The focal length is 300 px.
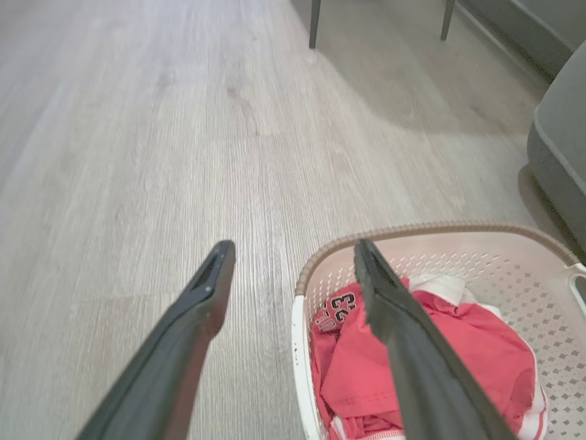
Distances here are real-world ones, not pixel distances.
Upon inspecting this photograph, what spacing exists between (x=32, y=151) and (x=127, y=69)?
0.995 ft

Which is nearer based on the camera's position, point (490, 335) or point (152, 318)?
point (490, 335)

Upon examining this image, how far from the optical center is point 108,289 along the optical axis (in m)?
0.441

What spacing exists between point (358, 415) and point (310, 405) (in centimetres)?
11.0

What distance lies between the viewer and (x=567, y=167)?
39.5 cm

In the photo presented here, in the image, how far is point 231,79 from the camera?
0.706 meters

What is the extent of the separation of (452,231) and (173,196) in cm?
44.1

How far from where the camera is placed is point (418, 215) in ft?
1.626

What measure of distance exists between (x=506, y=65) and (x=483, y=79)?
115 mm

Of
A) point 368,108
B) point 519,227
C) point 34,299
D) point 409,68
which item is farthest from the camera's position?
point 409,68

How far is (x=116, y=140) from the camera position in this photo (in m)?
0.606

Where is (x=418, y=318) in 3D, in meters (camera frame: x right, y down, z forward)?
(0.030, 0.023, 0.070)

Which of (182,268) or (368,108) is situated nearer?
(182,268)

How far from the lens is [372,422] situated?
0.992 feet

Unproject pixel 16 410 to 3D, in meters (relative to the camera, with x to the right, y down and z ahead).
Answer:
(-0.341, 0.235, 0.363)

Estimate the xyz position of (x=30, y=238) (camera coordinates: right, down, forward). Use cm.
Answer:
(-43.4, 3.1, 49.2)

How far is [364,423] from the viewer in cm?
30.4

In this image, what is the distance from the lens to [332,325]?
1.196ft

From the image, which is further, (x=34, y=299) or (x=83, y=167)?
(x=83, y=167)

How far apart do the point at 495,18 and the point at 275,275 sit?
959mm

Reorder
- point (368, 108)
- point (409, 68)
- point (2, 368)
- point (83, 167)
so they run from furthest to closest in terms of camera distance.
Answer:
point (409, 68), point (368, 108), point (83, 167), point (2, 368)

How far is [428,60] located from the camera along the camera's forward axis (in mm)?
743

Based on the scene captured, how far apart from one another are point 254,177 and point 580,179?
49.4 centimetres
